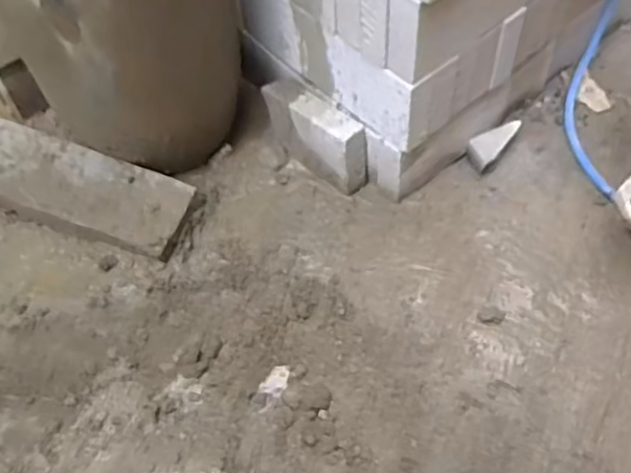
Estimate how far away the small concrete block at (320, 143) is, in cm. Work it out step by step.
Opposite edges: (261, 91), (368, 167)
True span ≈ 34.4 cm
Span in the image = √((368 − 261)² + (167 − 91)²) = 131 px
Focal length ≈ 640 px
Distance from the camera = focal length × true span ÷ span in the image = 640 × 34.4 ÷ 131 = 168.1 cm
